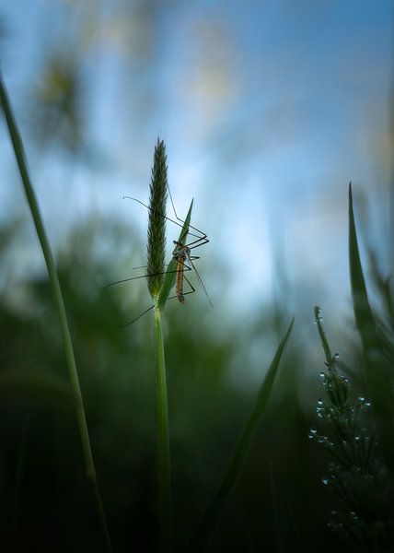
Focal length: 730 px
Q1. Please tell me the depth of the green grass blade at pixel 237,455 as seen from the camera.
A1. About 23.4 centimetres.

